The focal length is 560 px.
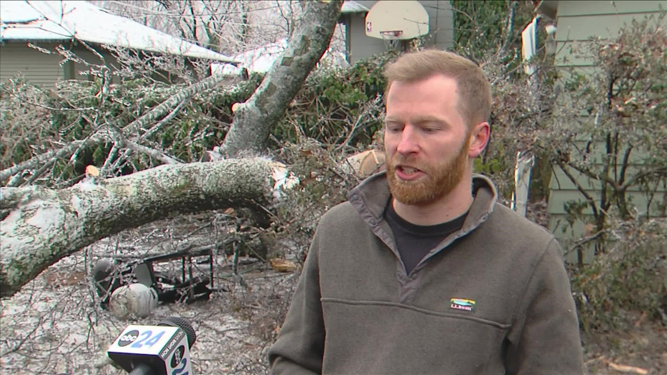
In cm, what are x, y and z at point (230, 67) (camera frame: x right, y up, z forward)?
(-151, 175, 816)

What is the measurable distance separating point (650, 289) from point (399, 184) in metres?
3.13

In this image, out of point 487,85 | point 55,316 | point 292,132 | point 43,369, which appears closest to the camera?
point 487,85

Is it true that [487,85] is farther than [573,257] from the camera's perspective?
No

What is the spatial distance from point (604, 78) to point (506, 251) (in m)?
3.19

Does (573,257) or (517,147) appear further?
(573,257)

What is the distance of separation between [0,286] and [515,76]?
15.7 feet

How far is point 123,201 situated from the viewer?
366 centimetres

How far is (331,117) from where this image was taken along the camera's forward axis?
8148mm

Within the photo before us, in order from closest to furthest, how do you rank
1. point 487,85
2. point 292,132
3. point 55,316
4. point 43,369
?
point 487,85 < point 43,369 < point 55,316 < point 292,132

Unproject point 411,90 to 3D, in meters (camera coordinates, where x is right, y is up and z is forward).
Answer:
(0.22, 0.27, 1.55)

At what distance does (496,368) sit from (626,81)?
3.30 meters

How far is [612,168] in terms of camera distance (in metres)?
4.72

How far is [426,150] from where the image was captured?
154 centimetres

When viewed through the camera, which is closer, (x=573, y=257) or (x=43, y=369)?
(x=43, y=369)

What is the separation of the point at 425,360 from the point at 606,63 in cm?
332

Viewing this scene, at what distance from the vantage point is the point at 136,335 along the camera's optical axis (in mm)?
1242

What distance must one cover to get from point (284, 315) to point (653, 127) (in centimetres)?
285

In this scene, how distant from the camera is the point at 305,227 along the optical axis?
377 centimetres

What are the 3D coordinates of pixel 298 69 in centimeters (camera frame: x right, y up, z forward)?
(-34, 112, 532)

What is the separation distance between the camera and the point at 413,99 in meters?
1.54

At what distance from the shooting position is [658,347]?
397 cm

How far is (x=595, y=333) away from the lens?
13.4 feet
